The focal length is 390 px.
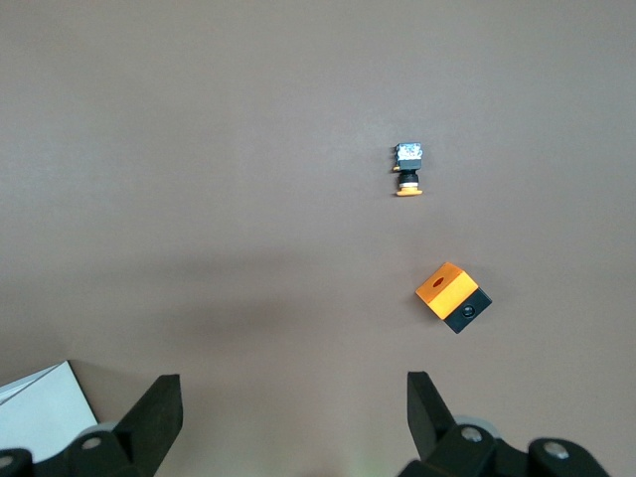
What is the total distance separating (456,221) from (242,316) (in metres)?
0.378

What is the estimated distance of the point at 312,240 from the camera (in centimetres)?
61.5

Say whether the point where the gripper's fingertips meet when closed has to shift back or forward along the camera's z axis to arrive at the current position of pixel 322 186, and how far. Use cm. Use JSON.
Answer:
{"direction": "forward", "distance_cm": 44.0}

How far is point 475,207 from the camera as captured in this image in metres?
0.609

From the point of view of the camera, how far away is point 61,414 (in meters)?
0.579

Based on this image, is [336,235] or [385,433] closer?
[336,235]

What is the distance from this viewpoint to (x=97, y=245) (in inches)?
24.18

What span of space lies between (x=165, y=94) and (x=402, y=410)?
0.643 meters

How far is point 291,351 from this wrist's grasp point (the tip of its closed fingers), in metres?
0.494

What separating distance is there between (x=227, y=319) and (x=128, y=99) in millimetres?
376

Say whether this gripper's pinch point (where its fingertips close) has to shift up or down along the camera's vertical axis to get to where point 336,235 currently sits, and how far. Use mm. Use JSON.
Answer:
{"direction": "up", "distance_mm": 68}

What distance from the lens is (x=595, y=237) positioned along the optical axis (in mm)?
616

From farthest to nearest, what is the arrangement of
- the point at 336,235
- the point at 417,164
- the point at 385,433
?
the point at 385,433 → the point at 336,235 → the point at 417,164

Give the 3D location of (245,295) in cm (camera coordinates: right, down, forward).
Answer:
(-12.1, 9.1, 62.7)

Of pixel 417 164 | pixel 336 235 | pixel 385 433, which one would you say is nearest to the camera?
pixel 417 164

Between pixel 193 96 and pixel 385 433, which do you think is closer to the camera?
pixel 193 96

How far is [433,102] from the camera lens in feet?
1.925

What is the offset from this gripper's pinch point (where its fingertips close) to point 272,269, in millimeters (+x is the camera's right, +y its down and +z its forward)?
(-66, -12, 457)

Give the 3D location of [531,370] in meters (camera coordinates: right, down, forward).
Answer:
(0.357, 0.221, 0.647)

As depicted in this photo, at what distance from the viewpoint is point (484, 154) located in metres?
0.598

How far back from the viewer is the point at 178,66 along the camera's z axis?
1.895 ft

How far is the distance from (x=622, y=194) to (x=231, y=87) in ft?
2.092

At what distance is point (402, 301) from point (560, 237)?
27.5 cm

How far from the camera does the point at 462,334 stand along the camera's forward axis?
2.092ft

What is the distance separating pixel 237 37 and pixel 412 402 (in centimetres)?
58.4

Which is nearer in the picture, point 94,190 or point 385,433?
point 94,190

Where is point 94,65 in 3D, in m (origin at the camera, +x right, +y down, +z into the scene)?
(-0.341, -0.265, 0.576)
